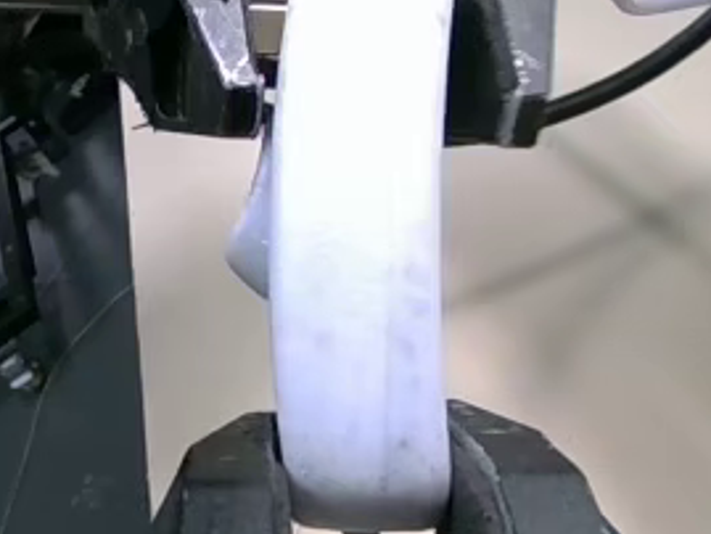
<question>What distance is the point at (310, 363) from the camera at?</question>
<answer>I'd estimate 0.084 m.</answer>
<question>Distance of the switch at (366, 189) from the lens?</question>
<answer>Its depth is about 0.086 m.</answer>
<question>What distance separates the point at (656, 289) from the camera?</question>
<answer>Close to 0.261 m.</answer>
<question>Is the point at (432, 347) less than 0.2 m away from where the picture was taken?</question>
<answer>Yes.</answer>
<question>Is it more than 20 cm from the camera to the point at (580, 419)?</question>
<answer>Yes.</answer>
